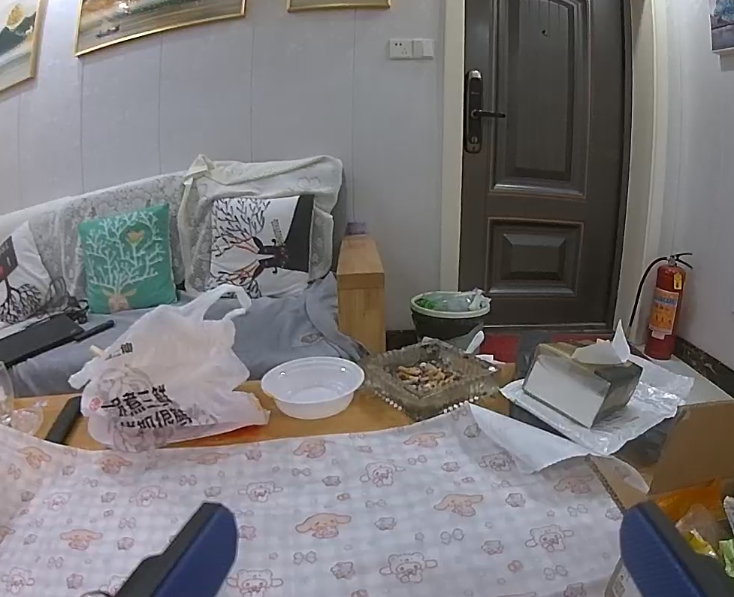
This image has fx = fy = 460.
Query: Can you tell how far the white plastic bag @ 169,383 is from the camera, in meters? Leave out the unit.
Result: 0.489
Query: please estimate depth for the patterned tablecloth @ 357,540
Answer in meters. Leave out the unit.
Result: 0.378
Query: From this vantage point, how far off is the tissue box, in meters? Leave out the unit.
Result: 0.465
Query: Range to the spot at pixel 307,146, in meters? Leave out the unit.
Result: 1.766
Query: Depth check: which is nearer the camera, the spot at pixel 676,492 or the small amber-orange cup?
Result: No small amber-orange cup in this image.
